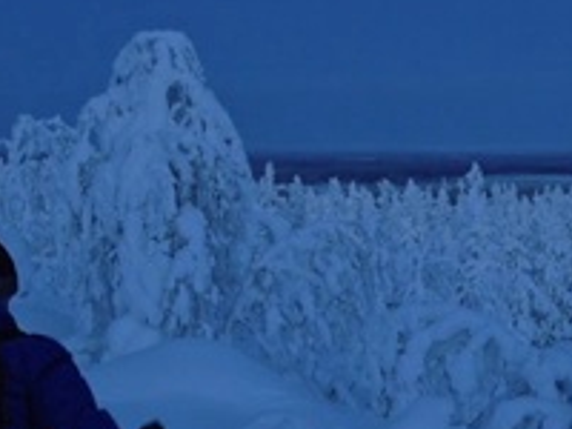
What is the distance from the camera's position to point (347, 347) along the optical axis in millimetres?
26954

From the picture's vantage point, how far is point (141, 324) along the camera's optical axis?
24.0 meters

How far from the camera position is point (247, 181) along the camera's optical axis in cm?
2511

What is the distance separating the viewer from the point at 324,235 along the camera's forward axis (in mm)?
26722

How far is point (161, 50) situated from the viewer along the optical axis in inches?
938

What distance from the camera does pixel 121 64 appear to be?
2411 cm

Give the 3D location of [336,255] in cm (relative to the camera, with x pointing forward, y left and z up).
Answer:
(2687, -91, -75)

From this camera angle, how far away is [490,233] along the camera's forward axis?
2649 inches

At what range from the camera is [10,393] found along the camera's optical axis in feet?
15.1

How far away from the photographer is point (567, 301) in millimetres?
70782

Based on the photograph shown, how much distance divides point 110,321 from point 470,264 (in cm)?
3818

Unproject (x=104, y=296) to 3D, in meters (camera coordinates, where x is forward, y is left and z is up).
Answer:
(25.18, 2.99, -1.37)

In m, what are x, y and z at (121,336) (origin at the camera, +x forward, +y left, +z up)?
(22.87, 2.47, -1.85)
